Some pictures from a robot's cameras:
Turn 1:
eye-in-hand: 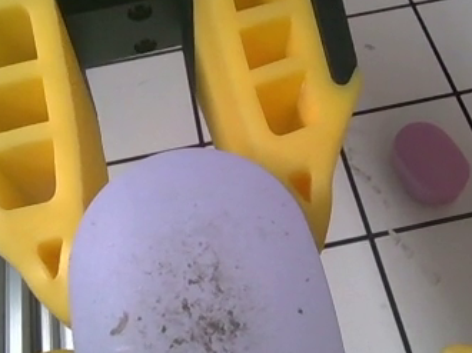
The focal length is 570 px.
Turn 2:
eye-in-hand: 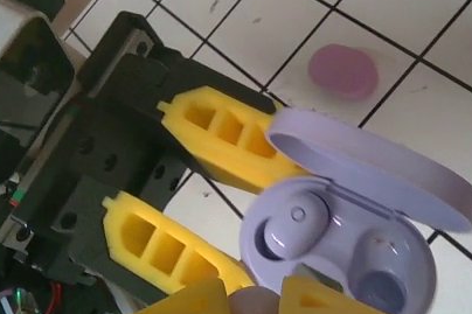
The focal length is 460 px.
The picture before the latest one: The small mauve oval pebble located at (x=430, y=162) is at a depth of 380mm.
